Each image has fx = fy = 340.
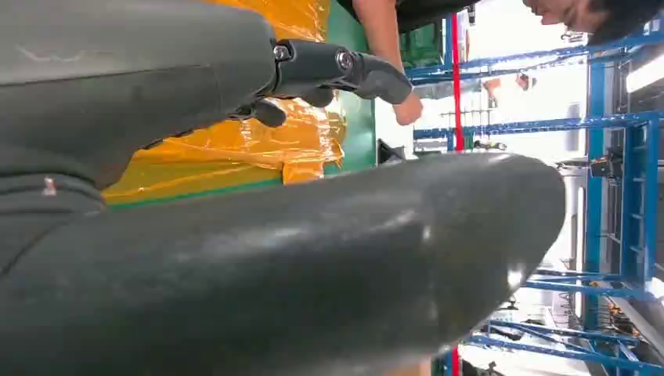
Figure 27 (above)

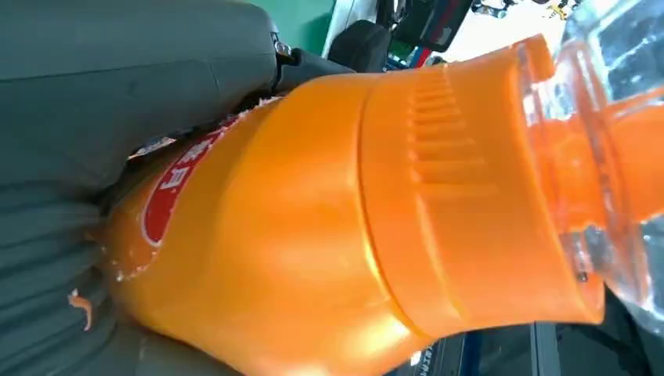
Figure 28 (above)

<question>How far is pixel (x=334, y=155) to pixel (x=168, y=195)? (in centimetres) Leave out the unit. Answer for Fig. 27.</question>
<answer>35.5</answer>
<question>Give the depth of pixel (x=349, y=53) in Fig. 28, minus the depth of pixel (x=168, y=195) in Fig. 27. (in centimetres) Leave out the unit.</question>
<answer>53.5</answer>
